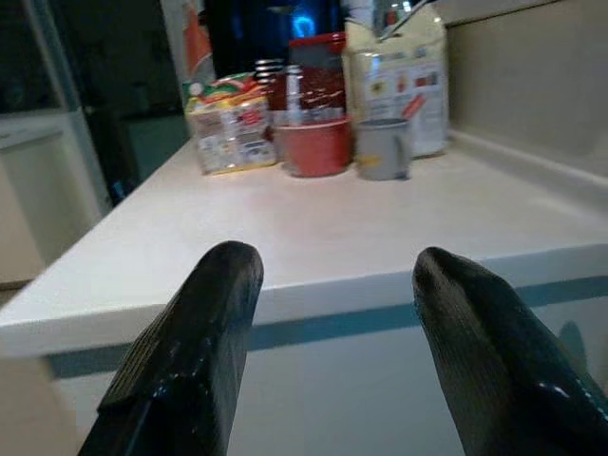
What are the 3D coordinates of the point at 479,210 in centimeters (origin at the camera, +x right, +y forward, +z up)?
(19.1, 43.1, 1.9)

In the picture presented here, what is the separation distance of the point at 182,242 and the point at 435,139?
1.427 feet

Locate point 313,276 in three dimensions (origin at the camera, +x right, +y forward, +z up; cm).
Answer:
(0.6, 33.7, -4.3)

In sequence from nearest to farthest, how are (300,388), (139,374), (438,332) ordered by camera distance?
(139,374) < (438,332) < (300,388)

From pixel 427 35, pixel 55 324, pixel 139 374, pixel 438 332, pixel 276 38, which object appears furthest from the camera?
pixel 276 38

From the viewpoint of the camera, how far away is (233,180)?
2.154ft

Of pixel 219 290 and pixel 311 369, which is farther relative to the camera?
pixel 311 369

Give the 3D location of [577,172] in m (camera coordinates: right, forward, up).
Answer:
(0.288, 0.412, 0.059)

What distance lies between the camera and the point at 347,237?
40.6 centimetres

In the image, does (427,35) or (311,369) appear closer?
(311,369)

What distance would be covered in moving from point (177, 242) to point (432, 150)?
0.435 meters

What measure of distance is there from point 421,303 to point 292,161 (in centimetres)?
53.2

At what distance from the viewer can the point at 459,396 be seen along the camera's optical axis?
0.254 ft

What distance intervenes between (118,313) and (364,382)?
0.783ft

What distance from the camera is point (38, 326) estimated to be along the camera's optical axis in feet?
1.052

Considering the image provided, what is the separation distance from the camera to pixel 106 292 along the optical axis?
1.161 feet

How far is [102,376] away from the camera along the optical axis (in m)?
0.358

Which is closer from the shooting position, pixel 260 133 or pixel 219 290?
pixel 219 290

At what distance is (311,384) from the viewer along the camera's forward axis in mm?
381

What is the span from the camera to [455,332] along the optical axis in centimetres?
7.8

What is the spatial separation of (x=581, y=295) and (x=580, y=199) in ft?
0.338

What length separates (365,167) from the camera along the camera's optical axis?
1.872ft

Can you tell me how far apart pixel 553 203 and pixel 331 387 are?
1.023ft
